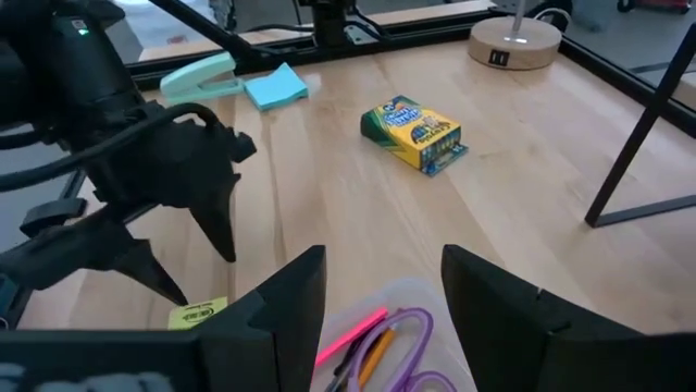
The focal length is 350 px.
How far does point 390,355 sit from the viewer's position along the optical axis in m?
0.259

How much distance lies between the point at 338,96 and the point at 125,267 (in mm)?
372

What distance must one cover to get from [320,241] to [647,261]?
0.287m

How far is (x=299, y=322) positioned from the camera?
7.3 centimetres

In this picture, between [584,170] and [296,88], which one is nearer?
[584,170]

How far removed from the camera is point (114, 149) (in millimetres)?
209

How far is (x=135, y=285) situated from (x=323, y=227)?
0.177 m

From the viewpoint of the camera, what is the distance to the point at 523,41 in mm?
537

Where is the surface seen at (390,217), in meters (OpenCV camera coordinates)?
(0.041, 0.019, 0.352)

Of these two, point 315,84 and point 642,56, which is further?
point 642,56

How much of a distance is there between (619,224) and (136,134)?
406 millimetres

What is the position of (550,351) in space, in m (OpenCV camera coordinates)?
(0.033, 0.025, 0.057)

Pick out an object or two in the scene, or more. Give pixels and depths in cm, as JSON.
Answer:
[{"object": "mint-green stapler", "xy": [198, 76], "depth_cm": 51.8}, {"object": "yellow crayon box", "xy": [415, 134], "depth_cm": 39.8}]

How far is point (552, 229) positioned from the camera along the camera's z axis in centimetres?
33.0

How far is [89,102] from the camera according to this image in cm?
21.1

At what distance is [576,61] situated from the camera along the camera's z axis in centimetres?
54.6

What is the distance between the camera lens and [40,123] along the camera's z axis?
0.210 meters

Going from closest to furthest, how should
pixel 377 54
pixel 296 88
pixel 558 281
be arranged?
1. pixel 558 281
2. pixel 296 88
3. pixel 377 54
